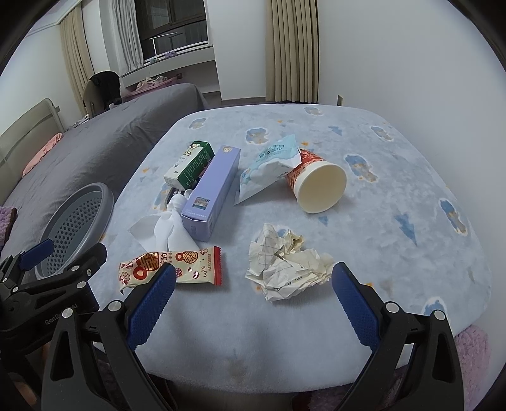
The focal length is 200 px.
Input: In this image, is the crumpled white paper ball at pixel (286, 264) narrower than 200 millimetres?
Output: Yes
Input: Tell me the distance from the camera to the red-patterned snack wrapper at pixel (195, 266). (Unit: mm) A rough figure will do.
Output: Approximately 186 millimetres
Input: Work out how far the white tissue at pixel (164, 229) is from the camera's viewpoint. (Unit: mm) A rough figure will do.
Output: Approximately 219 millimetres
